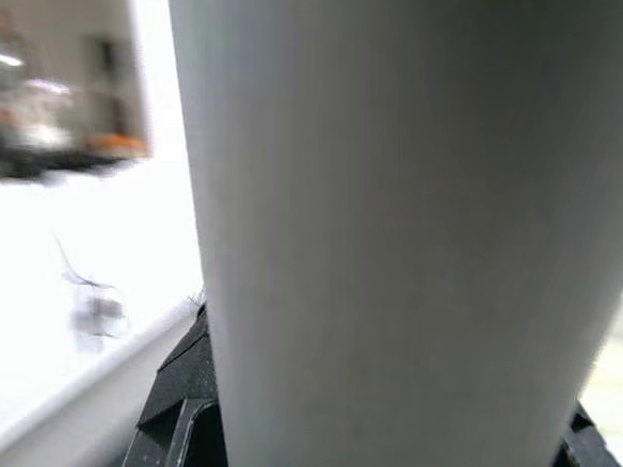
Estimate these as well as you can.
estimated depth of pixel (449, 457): 0.054 m
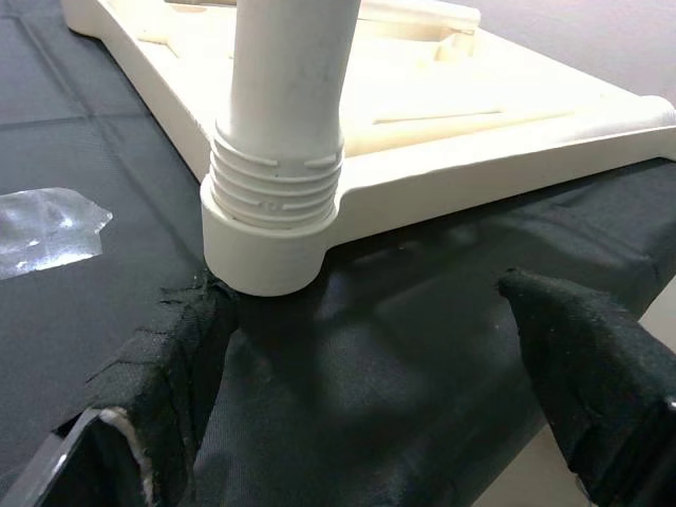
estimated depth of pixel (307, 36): 0.117 m
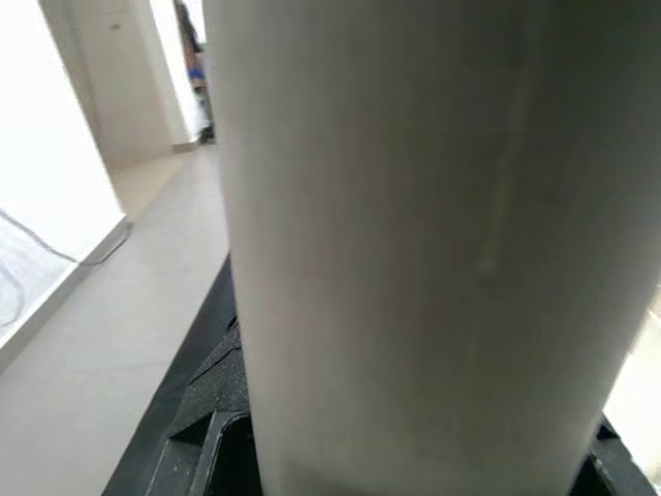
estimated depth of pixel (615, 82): 0.038 m
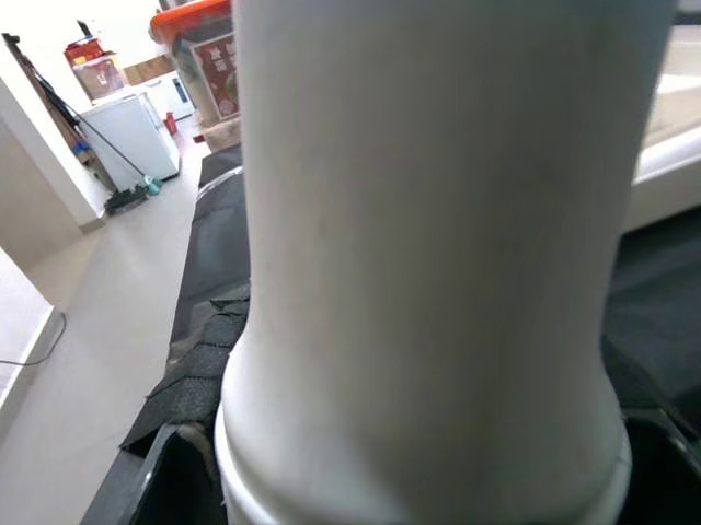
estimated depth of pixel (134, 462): 0.061 m
